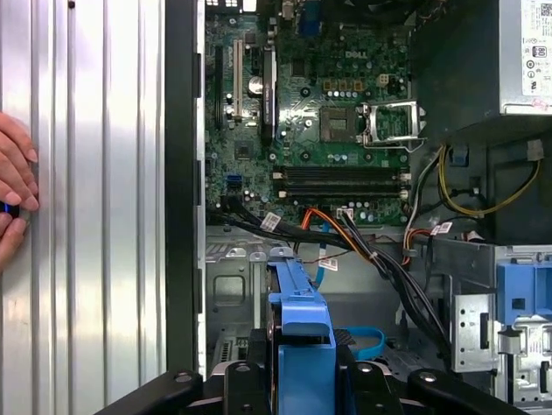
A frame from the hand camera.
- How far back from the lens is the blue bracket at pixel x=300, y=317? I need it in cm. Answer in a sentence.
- The z-distance from the camera to the blue bracket at pixel x=300, y=317 is 13 centimetres.
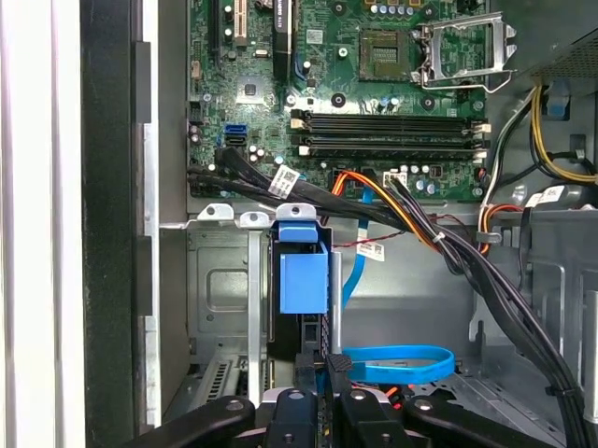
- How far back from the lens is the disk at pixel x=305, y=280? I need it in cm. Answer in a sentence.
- The z-distance from the camera to the disk at pixel x=305, y=280 is 16 centimetres.
